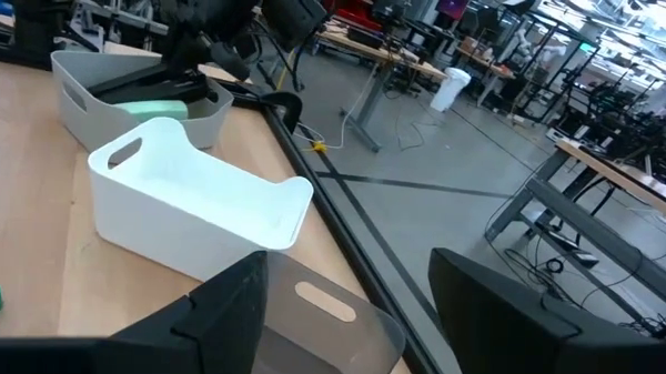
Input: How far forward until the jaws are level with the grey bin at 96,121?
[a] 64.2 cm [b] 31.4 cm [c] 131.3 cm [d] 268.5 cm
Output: b
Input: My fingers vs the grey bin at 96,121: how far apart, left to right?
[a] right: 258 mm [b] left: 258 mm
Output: b
